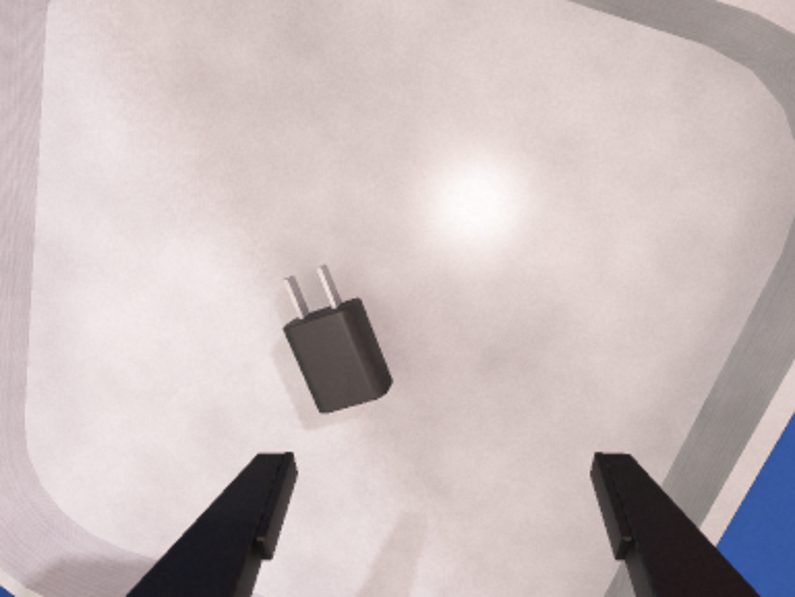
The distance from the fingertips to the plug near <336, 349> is 0.07 metres.
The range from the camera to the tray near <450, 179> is 0.17 metres.
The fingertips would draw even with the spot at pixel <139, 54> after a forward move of 0.11 metres.
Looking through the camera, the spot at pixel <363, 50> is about 0.16 metres away.
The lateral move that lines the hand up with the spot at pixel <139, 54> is 0.10 metres left.
